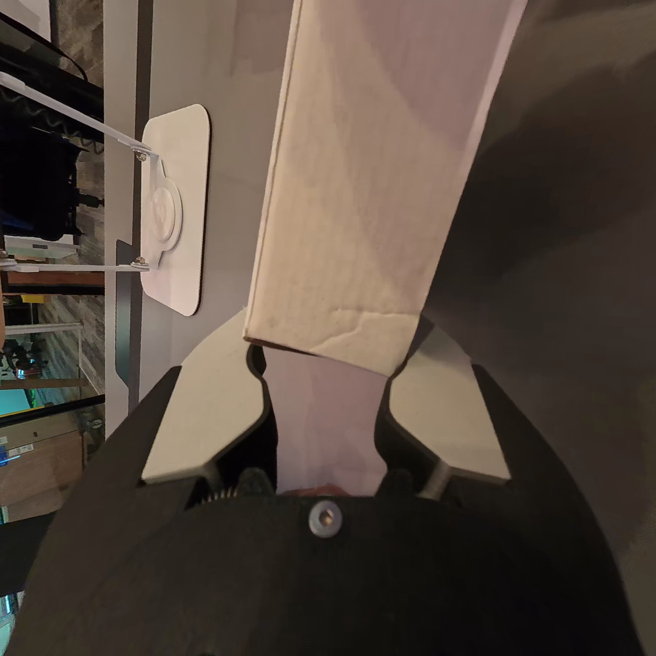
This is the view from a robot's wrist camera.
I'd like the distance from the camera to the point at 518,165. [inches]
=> Roughly 5.2 inches.
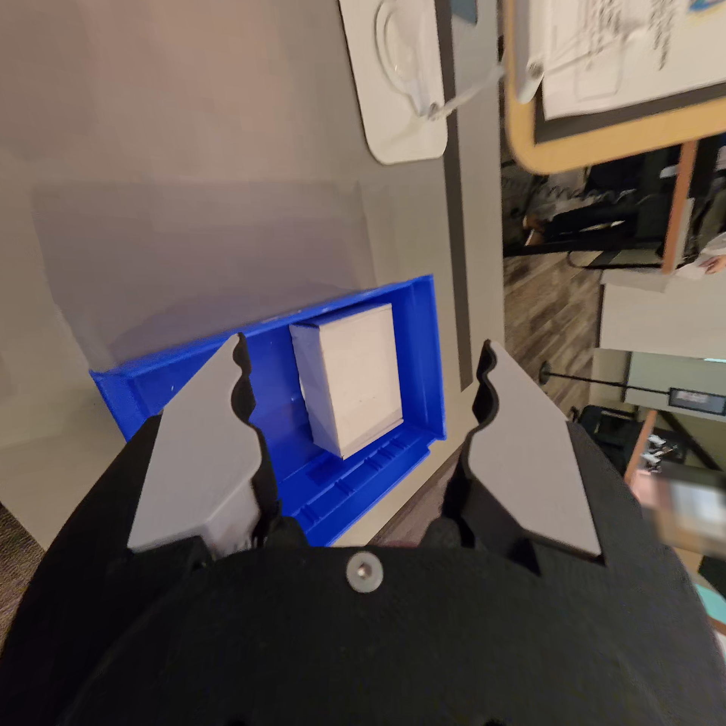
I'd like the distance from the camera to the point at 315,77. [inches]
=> Roughly 12.2 inches.
